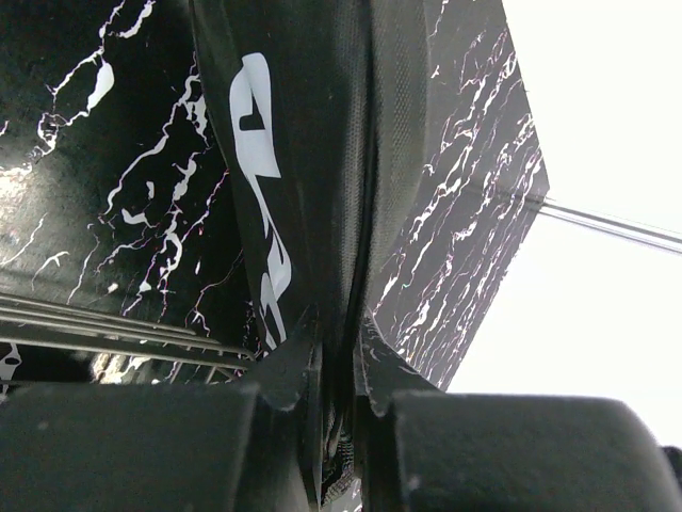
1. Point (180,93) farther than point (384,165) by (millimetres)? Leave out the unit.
151
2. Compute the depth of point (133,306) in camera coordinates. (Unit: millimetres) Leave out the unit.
282
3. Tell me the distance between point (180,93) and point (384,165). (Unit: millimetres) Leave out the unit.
203
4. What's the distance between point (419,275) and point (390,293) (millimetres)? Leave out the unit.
60
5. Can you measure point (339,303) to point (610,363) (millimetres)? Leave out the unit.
822
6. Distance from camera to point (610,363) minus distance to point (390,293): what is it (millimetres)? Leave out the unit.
226
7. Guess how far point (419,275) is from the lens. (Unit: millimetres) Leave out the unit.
560
